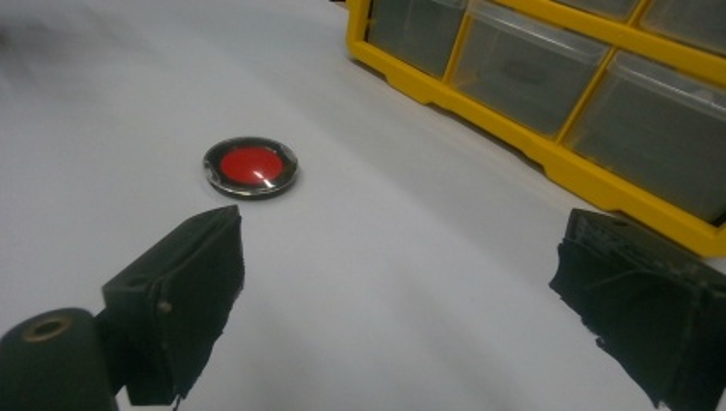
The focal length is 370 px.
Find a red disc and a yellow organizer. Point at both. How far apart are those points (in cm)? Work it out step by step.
Red disc: at (250, 165), depth ~ 24.7 cm
Yellow organizer: at (586, 81), depth ~ 27.9 cm
Difference in the image plane ~ 25.2 cm
Depth difference = 27.9 - 24.7 = 3.2 cm
Total distance = sqrt(difference in the image plane**2 + depth difference**2) = sqrt(25.2**2 + 3.2**2) = 25.4 cm
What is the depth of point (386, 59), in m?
0.394
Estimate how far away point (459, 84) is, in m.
0.357
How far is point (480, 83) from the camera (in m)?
0.342
